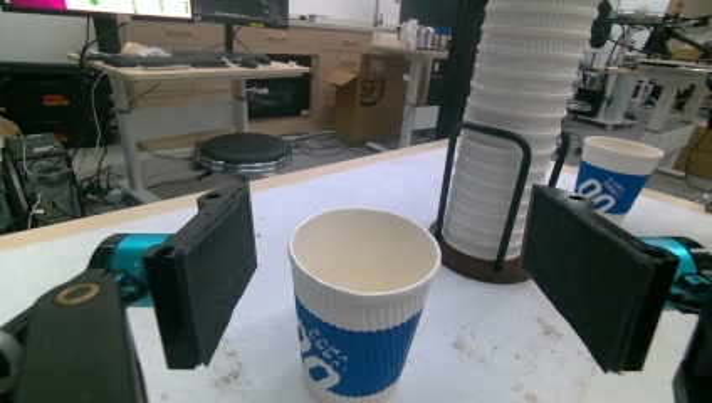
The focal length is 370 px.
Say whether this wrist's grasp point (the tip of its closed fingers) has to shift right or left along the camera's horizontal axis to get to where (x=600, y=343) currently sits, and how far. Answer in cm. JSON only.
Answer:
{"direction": "right", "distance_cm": 4.1}

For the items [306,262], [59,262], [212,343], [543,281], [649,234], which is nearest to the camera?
[212,343]

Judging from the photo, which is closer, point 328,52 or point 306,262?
point 306,262

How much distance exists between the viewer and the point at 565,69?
0.26m

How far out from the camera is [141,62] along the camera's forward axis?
1.29 m

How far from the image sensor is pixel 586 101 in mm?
3799

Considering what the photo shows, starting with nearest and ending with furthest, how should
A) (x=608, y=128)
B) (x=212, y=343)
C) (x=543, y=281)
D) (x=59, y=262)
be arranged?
(x=212, y=343), (x=543, y=281), (x=59, y=262), (x=608, y=128)

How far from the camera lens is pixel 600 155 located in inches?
16.21

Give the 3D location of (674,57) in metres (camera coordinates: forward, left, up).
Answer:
(1.378, -1.210, 0.545)

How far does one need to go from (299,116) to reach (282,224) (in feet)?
8.72

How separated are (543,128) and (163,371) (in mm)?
304

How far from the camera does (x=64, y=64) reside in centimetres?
208.3

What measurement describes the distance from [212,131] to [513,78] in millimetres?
2100

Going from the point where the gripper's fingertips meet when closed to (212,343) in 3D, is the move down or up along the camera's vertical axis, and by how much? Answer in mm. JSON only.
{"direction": "down", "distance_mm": 23}

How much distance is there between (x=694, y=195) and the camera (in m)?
2.45

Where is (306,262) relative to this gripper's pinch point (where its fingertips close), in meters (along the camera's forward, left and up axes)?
(0.087, 0.037, -0.027)

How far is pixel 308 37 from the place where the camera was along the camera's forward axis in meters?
2.72

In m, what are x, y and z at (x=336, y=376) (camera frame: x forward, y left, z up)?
(0.187, 0.010, -0.091)

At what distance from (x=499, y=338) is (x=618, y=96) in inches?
180.13

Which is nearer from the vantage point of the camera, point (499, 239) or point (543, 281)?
point (543, 281)

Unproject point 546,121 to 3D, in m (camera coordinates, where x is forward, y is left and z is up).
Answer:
(0.272, -0.142, 0.059)

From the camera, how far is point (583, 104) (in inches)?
146.96

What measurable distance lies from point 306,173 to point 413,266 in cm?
33.4

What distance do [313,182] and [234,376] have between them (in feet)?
0.98

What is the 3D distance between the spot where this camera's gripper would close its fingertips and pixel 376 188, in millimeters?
368

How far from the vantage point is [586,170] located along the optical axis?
0.43 metres

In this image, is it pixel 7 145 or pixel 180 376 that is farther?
pixel 7 145
